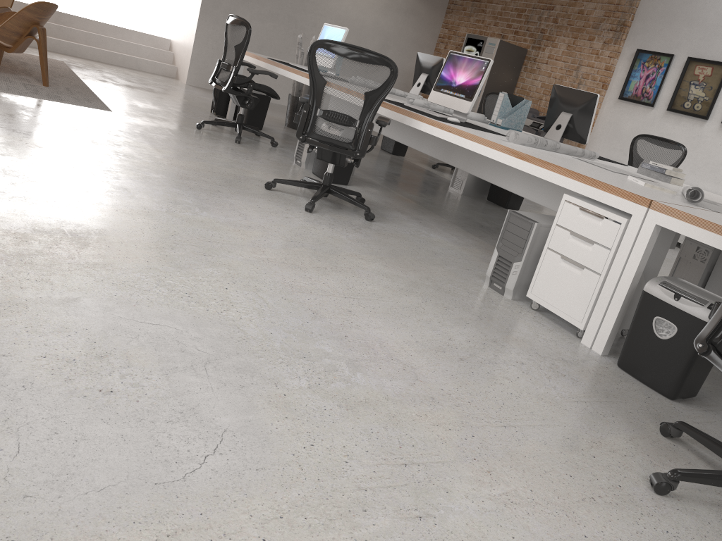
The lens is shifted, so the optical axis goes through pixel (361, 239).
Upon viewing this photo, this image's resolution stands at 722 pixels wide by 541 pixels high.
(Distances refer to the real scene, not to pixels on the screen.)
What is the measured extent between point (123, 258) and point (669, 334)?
91.7 inches

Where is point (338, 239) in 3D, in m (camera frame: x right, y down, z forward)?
(-0.13, 0.00, 3.66)

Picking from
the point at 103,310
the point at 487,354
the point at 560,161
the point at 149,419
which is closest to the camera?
the point at 149,419

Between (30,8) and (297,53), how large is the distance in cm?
297

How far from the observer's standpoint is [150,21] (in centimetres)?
1088

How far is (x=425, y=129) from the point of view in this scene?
416cm

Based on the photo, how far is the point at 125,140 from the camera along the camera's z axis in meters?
4.60

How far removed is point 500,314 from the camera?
125 inches

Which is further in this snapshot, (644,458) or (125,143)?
(125,143)

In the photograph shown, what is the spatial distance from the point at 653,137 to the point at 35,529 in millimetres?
6319

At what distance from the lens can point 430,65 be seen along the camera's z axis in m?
6.77

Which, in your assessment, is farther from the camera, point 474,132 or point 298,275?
point 474,132

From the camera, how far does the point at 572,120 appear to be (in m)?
5.24

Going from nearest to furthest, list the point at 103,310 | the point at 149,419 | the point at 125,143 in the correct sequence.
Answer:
the point at 149,419 < the point at 103,310 < the point at 125,143

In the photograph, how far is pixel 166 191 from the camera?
3.63 metres

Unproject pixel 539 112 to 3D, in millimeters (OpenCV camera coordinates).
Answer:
(2596, -1847, 9107)

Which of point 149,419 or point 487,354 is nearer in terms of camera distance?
point 149,419

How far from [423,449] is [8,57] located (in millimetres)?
7031

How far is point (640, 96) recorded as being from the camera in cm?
790

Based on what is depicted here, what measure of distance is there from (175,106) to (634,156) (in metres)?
4.87

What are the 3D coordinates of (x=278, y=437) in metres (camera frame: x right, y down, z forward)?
(-0.22, 0.54, 1.70)

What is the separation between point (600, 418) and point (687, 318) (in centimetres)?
65

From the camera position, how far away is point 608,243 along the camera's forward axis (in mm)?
2999
